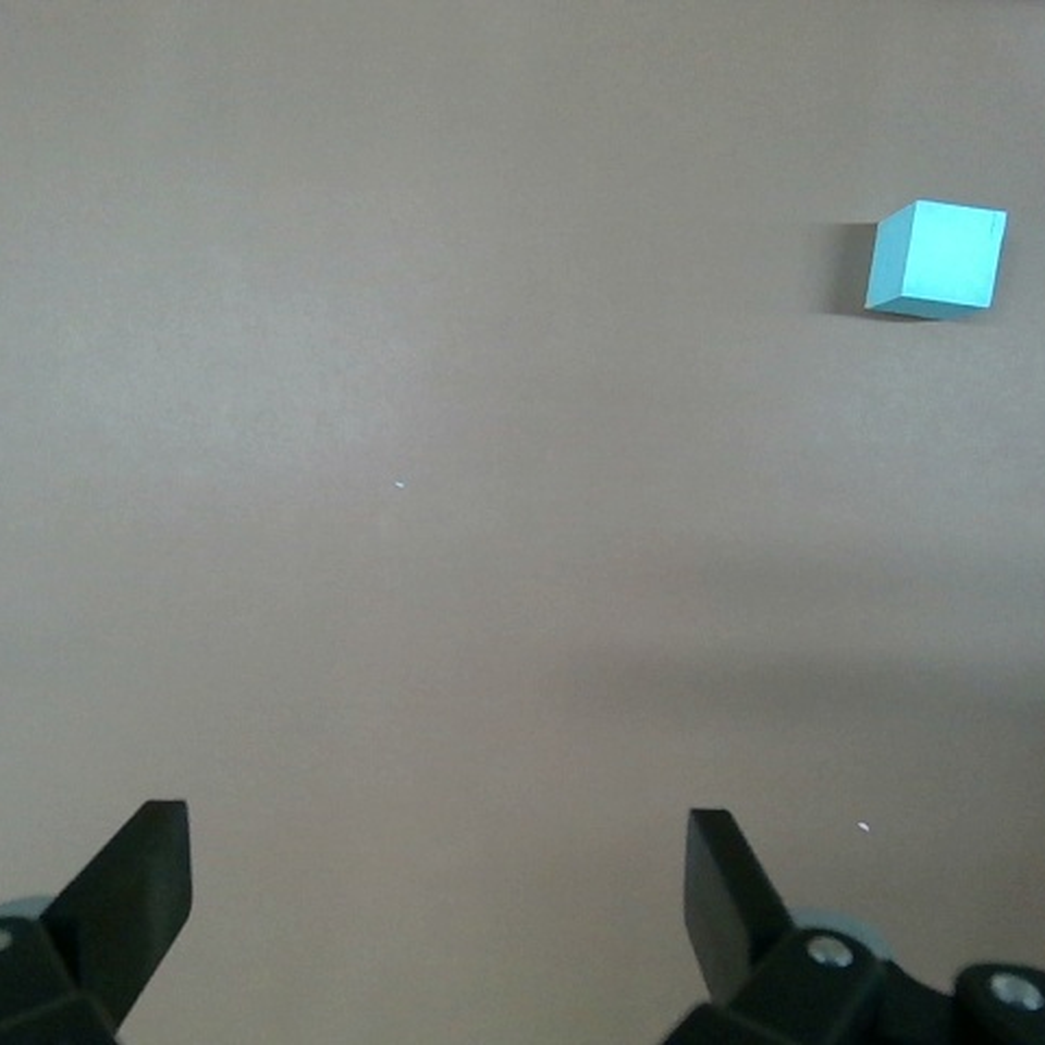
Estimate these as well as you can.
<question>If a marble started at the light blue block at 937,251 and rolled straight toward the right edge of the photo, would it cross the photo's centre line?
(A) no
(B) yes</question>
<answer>(A)</answer>
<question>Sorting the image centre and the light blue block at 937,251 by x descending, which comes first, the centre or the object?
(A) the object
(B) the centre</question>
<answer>(A)</answer>
